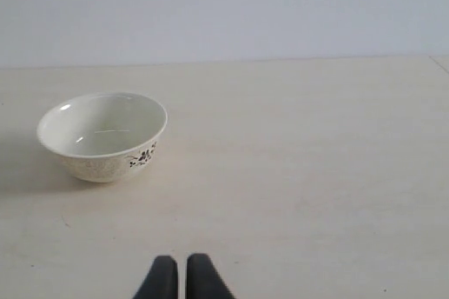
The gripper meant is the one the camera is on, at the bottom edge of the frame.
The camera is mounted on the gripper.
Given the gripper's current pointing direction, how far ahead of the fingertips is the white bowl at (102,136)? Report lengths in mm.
356 mm.
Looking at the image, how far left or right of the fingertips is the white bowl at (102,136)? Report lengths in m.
Should be 0.08 m left.
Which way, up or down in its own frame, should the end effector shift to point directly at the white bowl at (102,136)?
Move down.
